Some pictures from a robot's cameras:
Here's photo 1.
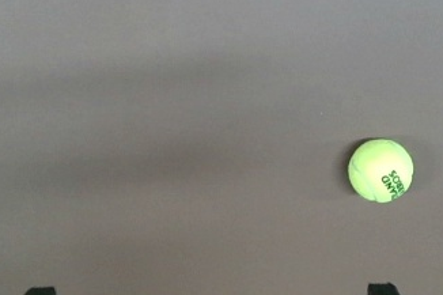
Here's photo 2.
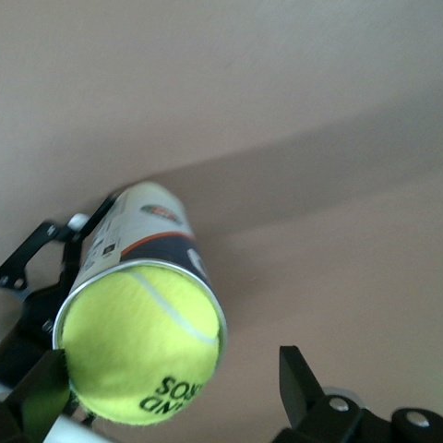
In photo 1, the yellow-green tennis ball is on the right.
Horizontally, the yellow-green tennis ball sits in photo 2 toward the left.
